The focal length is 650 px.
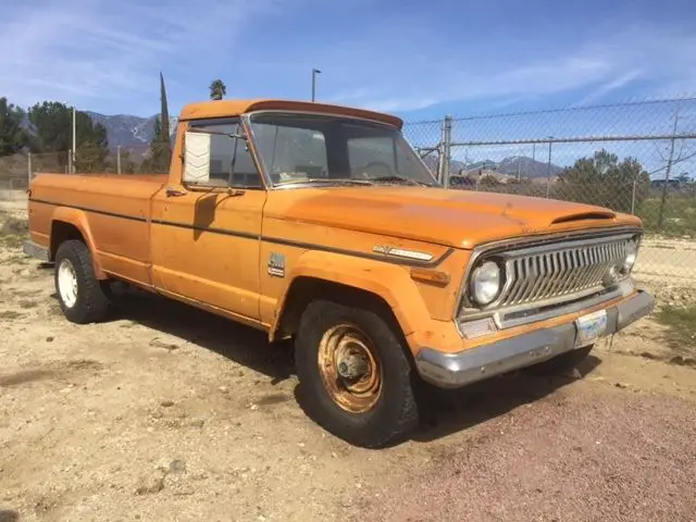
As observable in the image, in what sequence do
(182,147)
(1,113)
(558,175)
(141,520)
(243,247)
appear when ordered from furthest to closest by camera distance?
(1,113) → (558,175) → (182,147) → (243,247) → (141,520)

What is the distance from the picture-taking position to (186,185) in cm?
478

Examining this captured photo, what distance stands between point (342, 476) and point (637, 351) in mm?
3387

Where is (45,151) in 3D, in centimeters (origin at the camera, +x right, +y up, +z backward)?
(-2194, 792, -4722)

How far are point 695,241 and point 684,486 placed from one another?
513 inches

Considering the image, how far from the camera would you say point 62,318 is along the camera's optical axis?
662cm

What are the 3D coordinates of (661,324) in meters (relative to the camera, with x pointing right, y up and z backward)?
(3.13, -0.63, -6.50)

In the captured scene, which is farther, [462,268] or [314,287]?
[314,287]

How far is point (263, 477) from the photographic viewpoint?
3352 mm

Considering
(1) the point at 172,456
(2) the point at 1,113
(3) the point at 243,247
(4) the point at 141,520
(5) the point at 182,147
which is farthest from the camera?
(2) the point at 1,113

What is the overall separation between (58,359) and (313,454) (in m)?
2.71

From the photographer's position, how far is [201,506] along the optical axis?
3076 mm

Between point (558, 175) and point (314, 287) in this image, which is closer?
point (314, 287)

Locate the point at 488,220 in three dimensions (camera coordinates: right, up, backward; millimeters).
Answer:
(717, 208, -3320)

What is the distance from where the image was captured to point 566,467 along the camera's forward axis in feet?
11.3

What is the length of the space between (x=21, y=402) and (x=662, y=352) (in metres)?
5.01

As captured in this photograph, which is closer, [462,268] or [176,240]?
[462,268]

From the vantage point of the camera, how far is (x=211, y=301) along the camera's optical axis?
464cm

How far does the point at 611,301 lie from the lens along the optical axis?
413 cm

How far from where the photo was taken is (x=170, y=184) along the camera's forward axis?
5.10 m

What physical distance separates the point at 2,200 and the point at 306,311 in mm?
25665

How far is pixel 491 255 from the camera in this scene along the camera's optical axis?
3188 millimetres

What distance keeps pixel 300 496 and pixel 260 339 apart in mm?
2813
